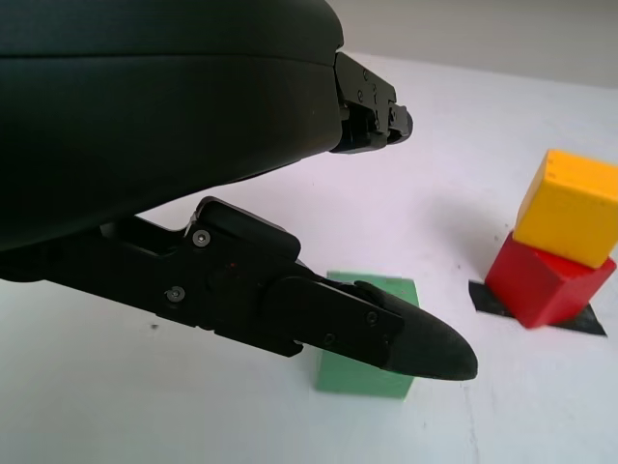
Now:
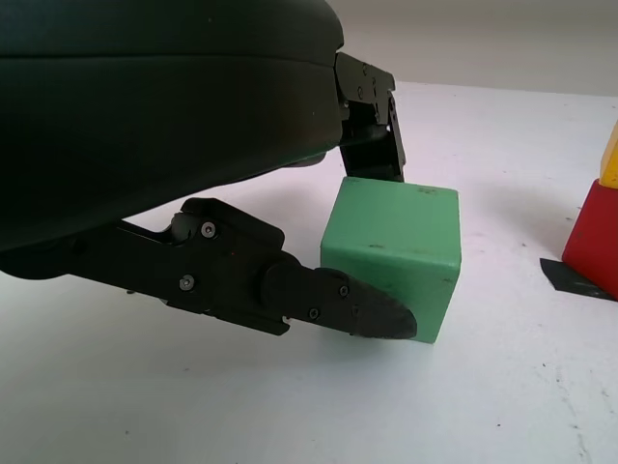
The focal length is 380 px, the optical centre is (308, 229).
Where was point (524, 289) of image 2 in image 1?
[454, 311]
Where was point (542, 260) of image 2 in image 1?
[470, 282]
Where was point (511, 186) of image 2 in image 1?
[455, 200]
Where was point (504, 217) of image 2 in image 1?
[446, 237]
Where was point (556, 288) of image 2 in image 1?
[477, 309]
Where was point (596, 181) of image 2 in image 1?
[511, 233]
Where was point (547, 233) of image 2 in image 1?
[477, 253]
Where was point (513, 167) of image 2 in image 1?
[459, 177]
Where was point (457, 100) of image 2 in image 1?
[417, 86]
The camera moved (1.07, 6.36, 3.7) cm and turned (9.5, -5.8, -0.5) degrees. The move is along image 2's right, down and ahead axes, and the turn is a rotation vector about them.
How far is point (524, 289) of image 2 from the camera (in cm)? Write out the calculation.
Match in image 1: (454, 311)
Lens distortion: small
Corrected for the turn = (454, 311) rotated by (-9.5, 5.8, 0.5) degrees = (508, 387)
Disparity in y = 387 - 289 = 98 px
Pixels from centre = 387 - 229 = 158 px
Depth = (focal length * move down - pixels from centre * move ahead) / disparity = (380 * 6.36 - 158 * 3.7) / 98 = (2416.8 - 584.6) / 98 = 1832.2 / 98 = 18.7 cm
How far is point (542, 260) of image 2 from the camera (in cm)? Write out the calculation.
Match in image 1: (470, 282)
Lens distortion: small
Corrected for the turn = (470, 282) rotated by (-9.5, 5.8, 0.5) degrees = (525, 355)
Disparity in y = 355 - 260 = 95 px
Pixels from centre = 355 - 229 = 126 px
Depth = (focal length * move down - pixels from centre * move ahead) / disparity = (380 * 6.36 - 126 * 3.7) / 95 = (2416.8 - 466.2) / 95 = 1950.6 / 95 = 20.5 cm
